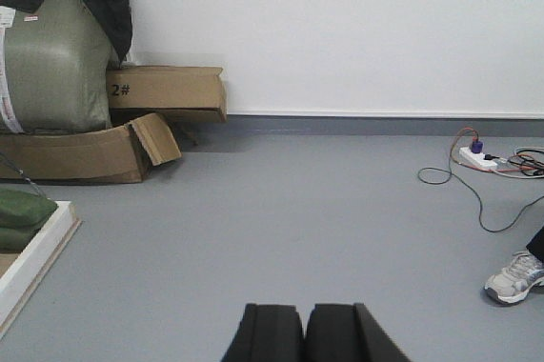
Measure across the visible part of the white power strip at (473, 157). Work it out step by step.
True size ≈ 19.3 cm
Opposite edges: (459, 152), (496, 167)
Size in the image = √((496 - 459)² + (167 - 152)²) = 40 px
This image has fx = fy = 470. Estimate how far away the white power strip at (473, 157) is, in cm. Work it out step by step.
Depth = focal length · true size / size in the image = 470 · 19.3 / 40 = 226.8 cm
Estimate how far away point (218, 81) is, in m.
2.158
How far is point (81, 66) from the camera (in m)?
1.857
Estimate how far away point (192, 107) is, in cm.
211.8
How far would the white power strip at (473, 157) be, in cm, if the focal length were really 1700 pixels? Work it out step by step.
Depth = focal length · true size / size in the image = 1700 · 19.3 / 40 = 820.2 cm
